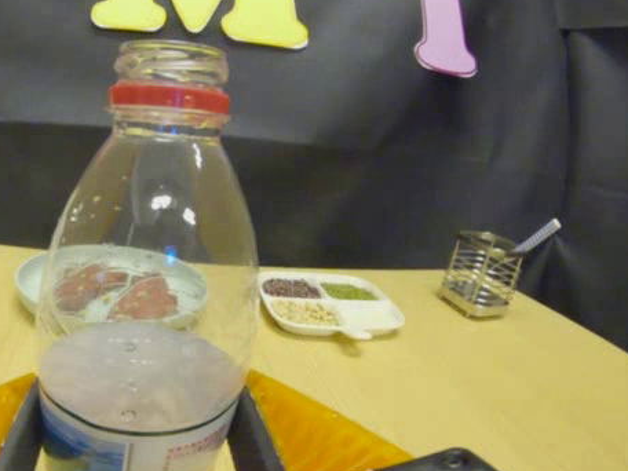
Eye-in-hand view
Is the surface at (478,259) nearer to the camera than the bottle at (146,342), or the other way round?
The bottle at (146,342)
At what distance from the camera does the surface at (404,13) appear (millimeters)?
About 758 millimeters
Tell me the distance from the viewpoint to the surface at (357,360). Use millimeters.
About 402 millimeters
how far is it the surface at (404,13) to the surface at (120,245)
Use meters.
About 0.849 meters
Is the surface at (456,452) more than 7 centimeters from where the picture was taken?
Yes
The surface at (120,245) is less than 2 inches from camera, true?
No
